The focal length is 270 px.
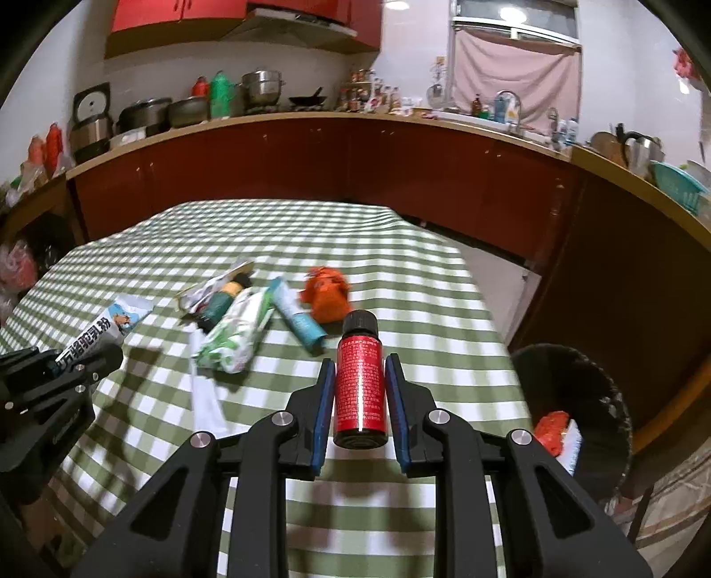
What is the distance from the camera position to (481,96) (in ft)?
5.08

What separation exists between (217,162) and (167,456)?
1.43 m

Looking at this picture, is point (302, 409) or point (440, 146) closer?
point (302, 409)

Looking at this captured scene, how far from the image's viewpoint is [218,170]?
3.806 ft

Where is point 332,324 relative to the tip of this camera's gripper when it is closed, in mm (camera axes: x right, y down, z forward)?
(-23, -17, 93)

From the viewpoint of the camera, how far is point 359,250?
324 mm

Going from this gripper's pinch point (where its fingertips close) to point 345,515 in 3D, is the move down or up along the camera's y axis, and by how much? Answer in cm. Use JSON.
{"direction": "down", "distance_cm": 7.6}

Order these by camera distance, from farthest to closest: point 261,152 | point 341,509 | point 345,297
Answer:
point 261,152, point 345,297, point 341,509

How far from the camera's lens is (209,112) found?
108.7cm

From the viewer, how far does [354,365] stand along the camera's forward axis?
11.2 cm

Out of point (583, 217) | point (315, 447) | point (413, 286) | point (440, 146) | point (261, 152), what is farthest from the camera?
point (440, 146)

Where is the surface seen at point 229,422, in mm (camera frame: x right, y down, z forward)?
(-83, 78, 149)

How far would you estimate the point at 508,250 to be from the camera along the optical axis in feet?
5.08

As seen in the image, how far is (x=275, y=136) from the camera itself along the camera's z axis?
1.33 metres

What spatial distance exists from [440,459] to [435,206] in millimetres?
1839

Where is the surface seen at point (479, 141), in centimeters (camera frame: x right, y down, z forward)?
(70.1, -92.7, 129.4)

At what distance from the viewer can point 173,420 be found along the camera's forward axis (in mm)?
142

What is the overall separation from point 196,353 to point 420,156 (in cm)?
178.3

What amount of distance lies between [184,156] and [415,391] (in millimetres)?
1429

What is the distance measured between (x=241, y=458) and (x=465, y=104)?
2.44 metres

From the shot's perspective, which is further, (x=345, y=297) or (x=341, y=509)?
(x=345, y=297)

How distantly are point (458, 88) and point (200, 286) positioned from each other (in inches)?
94.39

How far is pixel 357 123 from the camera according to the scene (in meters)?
1.69

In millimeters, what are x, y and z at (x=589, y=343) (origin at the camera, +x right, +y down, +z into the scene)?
(546, 102, 472)

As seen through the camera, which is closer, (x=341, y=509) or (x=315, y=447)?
(x=315, y=447)

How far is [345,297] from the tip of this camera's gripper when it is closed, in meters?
0.10

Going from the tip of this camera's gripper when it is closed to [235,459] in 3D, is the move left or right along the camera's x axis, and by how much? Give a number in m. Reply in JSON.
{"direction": "left", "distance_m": 0.037}
